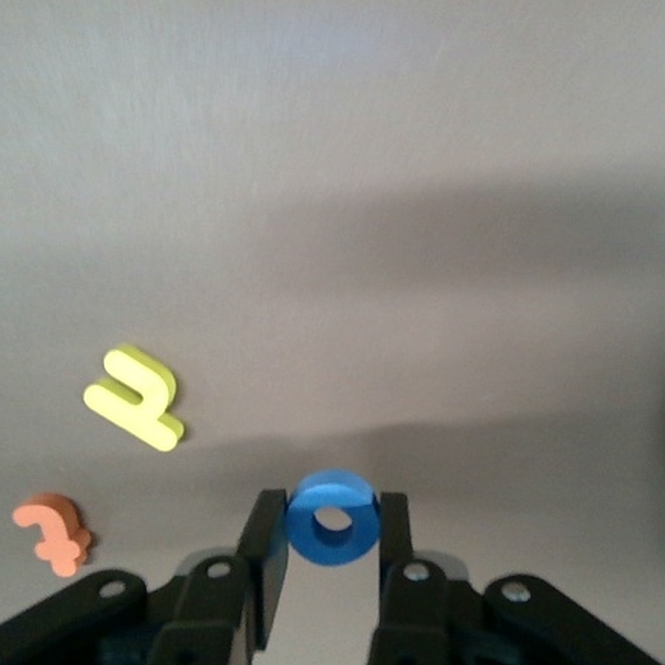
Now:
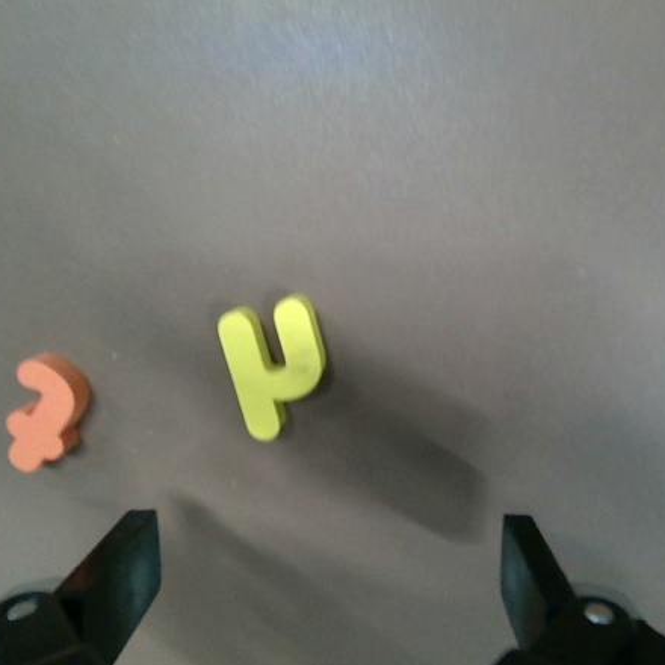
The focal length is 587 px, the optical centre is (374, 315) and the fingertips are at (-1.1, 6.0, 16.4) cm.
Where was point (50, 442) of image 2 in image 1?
[69, 547]
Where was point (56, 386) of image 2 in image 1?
[42, 513]
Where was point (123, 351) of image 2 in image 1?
[62, 463]
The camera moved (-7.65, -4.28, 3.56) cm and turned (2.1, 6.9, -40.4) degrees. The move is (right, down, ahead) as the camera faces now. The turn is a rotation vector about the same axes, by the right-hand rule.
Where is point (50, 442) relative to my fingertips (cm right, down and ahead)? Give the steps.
Match in image 1: (69, 547)
Lens distortion: small
Corrected for the turn = (69, 547) rotated by (-2.1, -6.9, 40.4) degrees = (-121, 287)
Shift in x = -121 - 50 = -171 px
Pixels from centre = -121 - 374 = -495 px
Depth = (focal length * move right - pixels from centre * move ahead) / shift = (587 * (-7.65) - (-495) * 3.56) / (-171) = (-4490.55 - (-1762.2)) / (-171) = -2728.35 / (-171) = 16.0 cm
Right of the camera = (x - centre x) * depth / focal length = (50 - 374) * 16.0 / 587 = -8.8 cm
Down from the camera = (y - centre y) * depth / focal length = (442 - 315) * 16.0 / 587 = 3.5 cm
Offset = (right, down, depth) - fingertips = (-8.8, 3.5, 16.0) - (-1.1, 6.0, 16.4) = (-7.7, -2.5, -0.4) cm
Is that point where the fingertips would close? no
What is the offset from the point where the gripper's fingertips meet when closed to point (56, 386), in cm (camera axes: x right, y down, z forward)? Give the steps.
Match in image 1: (42, 513)
Lens distortion: small
Corrected for the turn = (42, 513) rotated by (-2.1, -6.9, 40.4) degrees = (-120, 240)
Shift in x = -120 - 56 = -176 px
Pixels from centre = -120 - 374 = -494 px
Depth = (focal length * move right - pixels from centre * move ahead) / shift = (587 * (-7.65) - (-494) * 3.56) / (-176) = (-4490.55 - (-1758.64)) / (-176) = -2731.91 / (-176) = 15.5 cm
Right of the camera = (x - centre x) * depth / focal length = (56 - 374) * 15.5 / 587 = -8.4 cm
Down from the camera = (y - centre y) * depth / focal length = (386 - 315) * 15.5 / 587 = 1.9 cm
Offset = (right, down, depth) - fingertips = (-8.4, 1.9, 15.5) - (-1.1, 6.0, 16.4) = (-7.3, -4.1, -0.9) cm
Is that point where the fingertips would close? no
